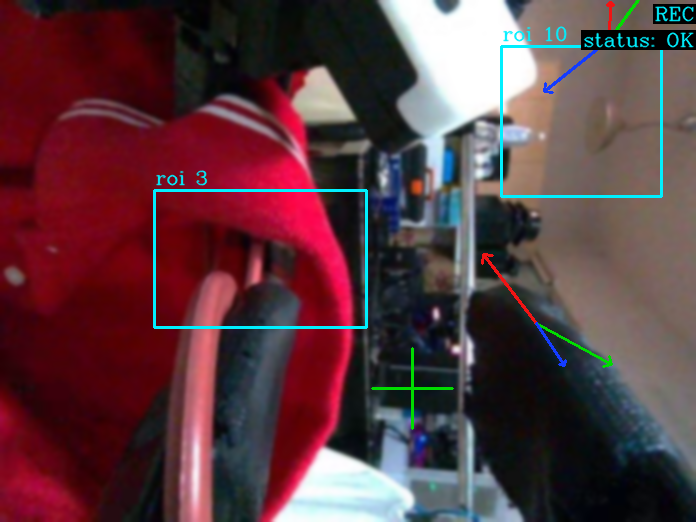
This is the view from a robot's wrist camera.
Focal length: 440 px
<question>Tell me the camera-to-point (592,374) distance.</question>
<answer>Depth: 6.4 centimeters.</answer>
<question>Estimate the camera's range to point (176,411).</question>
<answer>Looks like 5.5 centimeters.</answer>
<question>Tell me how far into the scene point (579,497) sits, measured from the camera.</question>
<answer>About 6.1 centimeters from the camera.</answer>
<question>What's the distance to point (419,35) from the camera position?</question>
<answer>Somewhere near 7.9 centimeters.</answer>
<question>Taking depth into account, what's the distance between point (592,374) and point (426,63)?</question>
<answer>Somewhere around 5.9 centimeters.</answer>
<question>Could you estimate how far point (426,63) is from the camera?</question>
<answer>Looks like 8.0 centimeters.</answer>
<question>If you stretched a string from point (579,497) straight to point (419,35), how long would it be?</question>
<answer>Around 7.9 centimeters, point to point.</answer>
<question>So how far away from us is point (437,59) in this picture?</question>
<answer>The camera is 8.0 centimeters from point (437,59).</answer>
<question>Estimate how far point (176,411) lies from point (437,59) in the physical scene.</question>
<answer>approx 7.2 centimeters</answer>
